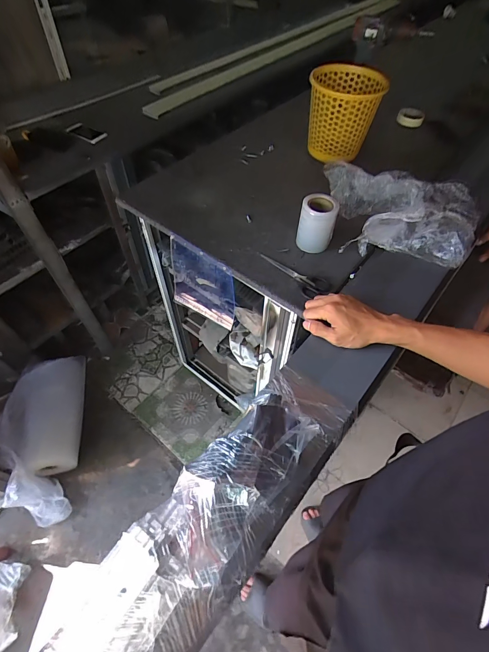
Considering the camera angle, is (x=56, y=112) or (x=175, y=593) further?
(x=56, y=112)

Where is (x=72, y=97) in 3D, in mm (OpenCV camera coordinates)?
(-623, -830, 1233)

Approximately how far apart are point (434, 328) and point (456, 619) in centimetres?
37.5

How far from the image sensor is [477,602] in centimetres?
18.9

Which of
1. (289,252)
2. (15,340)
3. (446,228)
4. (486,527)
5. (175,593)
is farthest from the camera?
(15,340)

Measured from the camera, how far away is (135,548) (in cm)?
33.8

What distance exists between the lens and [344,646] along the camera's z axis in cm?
34.7

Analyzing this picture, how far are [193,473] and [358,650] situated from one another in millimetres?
241

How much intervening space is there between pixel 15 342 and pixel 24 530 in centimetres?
75.9

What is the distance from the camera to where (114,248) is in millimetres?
1725

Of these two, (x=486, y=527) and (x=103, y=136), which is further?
(x=103, y=136)

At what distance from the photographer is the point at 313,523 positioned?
1.256 m

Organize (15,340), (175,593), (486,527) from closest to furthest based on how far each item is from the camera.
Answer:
(486,527) < (175,593) < (15,340)

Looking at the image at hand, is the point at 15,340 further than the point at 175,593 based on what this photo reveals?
Yes

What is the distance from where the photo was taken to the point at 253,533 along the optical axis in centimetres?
37.8

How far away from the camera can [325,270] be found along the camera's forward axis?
74.0 cm

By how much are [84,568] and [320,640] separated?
1217 mm

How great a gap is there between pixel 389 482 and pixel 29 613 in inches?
59.25

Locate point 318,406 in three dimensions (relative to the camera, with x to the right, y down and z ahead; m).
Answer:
(0.106, 0.115, 0.475)

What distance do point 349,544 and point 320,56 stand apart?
2.517 metres

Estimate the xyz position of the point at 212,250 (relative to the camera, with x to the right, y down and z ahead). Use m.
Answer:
(-0.073, -0.170, 0.763)

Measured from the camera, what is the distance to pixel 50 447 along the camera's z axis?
1.384m

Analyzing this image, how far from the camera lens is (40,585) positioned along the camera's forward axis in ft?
4.041
